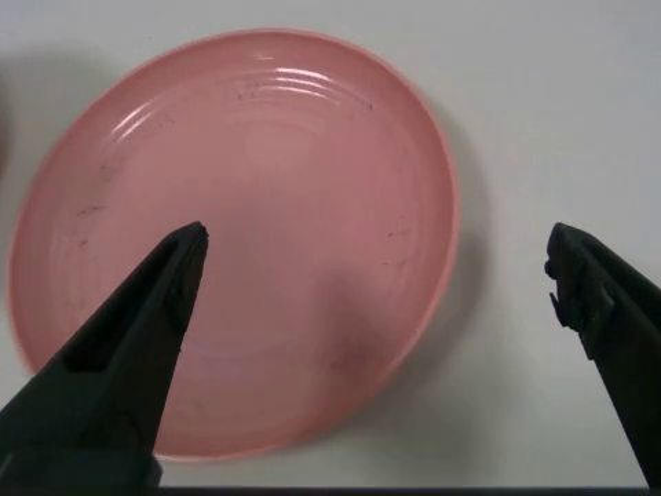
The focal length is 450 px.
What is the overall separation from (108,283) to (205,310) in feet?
0.15

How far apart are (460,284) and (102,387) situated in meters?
0.10

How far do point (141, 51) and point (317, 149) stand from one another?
0.10m

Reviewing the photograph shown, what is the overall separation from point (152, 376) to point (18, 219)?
0.13 m

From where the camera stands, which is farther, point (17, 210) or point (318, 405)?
point (17, 210)

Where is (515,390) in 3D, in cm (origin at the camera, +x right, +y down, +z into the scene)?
(5.2, 4.0, 12.2)

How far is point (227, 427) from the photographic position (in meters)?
0.14

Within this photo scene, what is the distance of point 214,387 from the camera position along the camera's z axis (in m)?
0.14

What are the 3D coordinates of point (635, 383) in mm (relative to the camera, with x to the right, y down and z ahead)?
(57, 26, 81)

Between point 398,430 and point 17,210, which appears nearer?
point 398,430

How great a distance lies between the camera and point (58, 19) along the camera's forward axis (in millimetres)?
223

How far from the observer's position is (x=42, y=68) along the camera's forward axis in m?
0.21

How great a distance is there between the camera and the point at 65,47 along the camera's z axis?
21.3 centimetres

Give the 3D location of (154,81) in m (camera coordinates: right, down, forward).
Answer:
(-0.073, -0.069, 0.187)

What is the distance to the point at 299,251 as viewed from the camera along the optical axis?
0.16 m

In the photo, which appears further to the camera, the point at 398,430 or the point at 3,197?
the point at 3,197

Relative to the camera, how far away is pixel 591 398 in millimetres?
116

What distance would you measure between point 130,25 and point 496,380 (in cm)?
21.6

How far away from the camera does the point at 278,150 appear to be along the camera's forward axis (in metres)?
0.17

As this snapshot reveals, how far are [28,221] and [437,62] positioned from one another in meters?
0.17

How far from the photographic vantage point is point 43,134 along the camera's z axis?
0.20 meters
